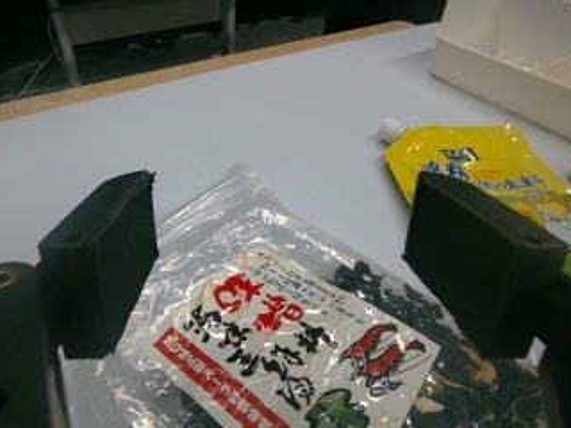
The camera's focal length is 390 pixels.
> Checking: how far is point <238, 122> from my camera right now?
A. 66.3 cm
B. 39.2 cm
B.
> What is the depth value of point <525, 52>?
A. 27.1 cm
B. 6.8 cm
C. 54.1 cm
D. 13.6 cm
C.
> What's the camera depth reading for point <388, 197>?
A. 32.8 cm
B. 249.9 cm
C. 127.0 cm
D. 64.6 cm
A.
> the depth at point <500, 54>?
A. 30.8 cm
B. 56.6 cm
B.
> camera to point <211, 36> distance pls
A. 234.6 cm
B. 451.2 cm
A.
> Depth of point <432, 250> from the viewer?
A. 16.3 cm
B. 10.1 cm
B.
